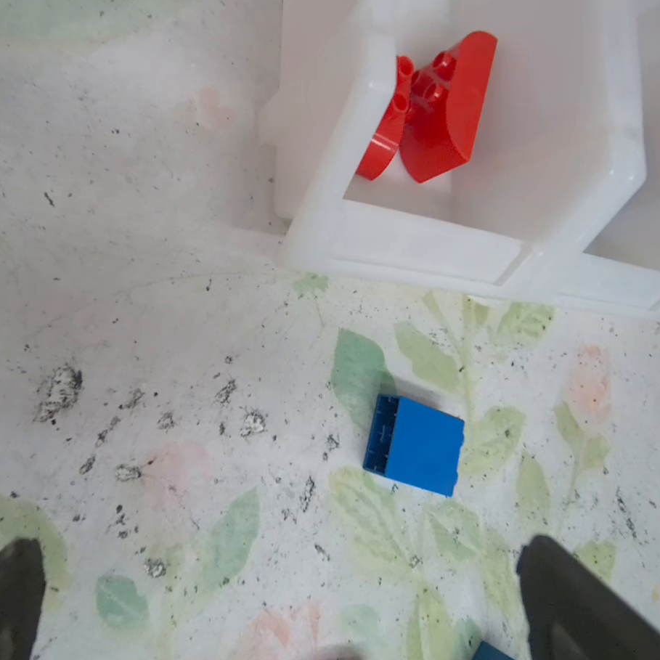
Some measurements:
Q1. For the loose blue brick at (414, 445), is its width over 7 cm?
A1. Nope

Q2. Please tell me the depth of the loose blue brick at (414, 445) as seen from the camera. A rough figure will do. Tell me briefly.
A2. Measured from the camera, the loose blue brick at (414, 445) is 20 cm away.

